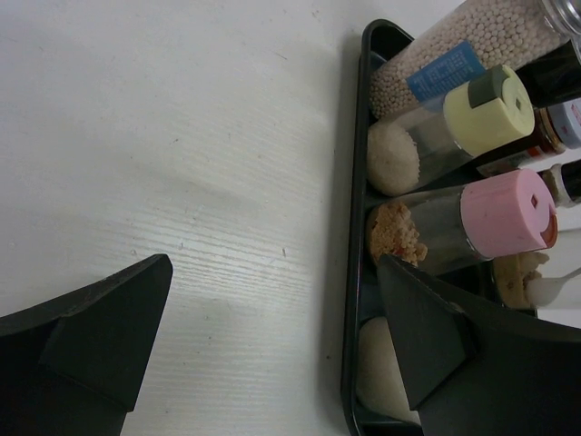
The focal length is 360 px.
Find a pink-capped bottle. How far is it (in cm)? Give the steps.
Location: (448, 229)
Opposite edges: (452, 187), (469, 264)
Apparent span = sqrt((469 - 452)**2 + (264 - 187)**2) = 79 px
Physical span ~ 5.0 cm
Distance = focal length * physical span / apparent span = 360 * 5.0 / 79 = 22.8 cm
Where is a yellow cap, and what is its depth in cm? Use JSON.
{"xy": [488, 113], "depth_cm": 20.5}
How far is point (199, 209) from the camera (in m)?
0.204
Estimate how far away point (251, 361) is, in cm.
20.0
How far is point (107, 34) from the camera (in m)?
0.196
